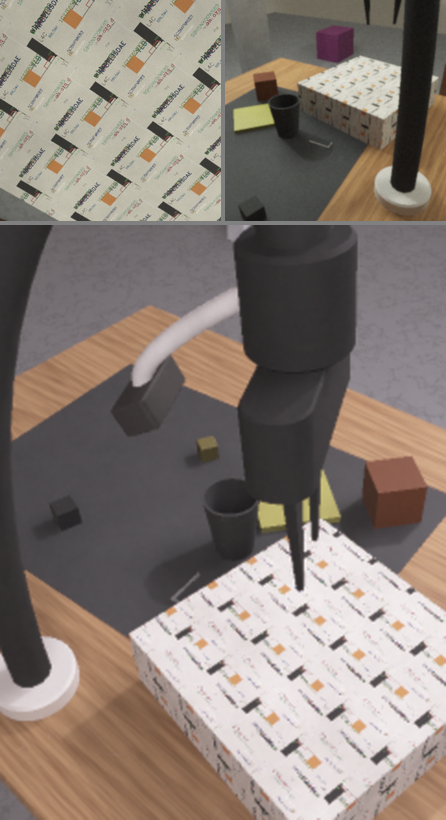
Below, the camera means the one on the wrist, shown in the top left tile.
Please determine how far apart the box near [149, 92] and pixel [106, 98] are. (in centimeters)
3.1

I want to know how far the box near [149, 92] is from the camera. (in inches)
10.9

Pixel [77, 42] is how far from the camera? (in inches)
10.4

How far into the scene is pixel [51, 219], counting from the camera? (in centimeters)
152.6

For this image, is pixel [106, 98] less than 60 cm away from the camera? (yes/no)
yes

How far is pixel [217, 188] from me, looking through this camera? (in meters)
0.307

